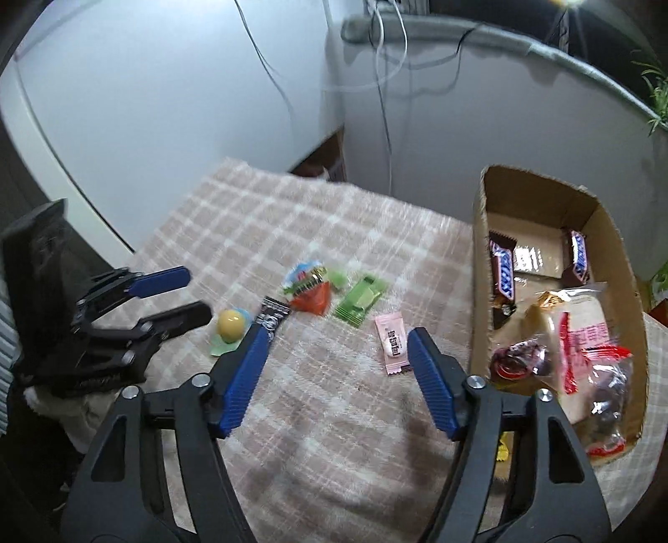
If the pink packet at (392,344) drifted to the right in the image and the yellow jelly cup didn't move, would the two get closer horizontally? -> No.
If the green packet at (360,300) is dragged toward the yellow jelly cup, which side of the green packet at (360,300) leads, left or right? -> Left.
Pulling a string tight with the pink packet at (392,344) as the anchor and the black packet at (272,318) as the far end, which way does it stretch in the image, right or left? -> Left.
